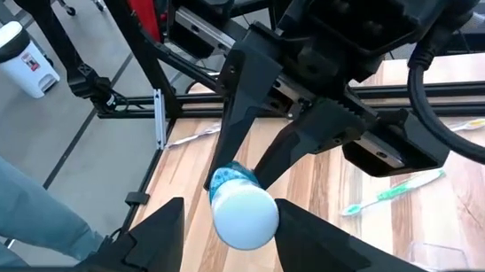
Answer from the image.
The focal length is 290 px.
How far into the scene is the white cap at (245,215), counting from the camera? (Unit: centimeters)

Close to 10 cm.

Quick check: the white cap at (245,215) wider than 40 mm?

Nope.

